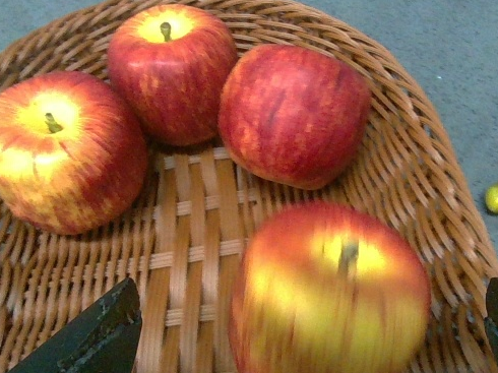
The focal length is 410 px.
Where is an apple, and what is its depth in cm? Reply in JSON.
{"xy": [60, 144], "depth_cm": 16.4}
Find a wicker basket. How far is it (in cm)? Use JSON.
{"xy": [17, 280], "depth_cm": 19.6}
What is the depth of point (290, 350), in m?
0.111
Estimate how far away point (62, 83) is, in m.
0.181
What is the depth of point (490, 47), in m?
0.334
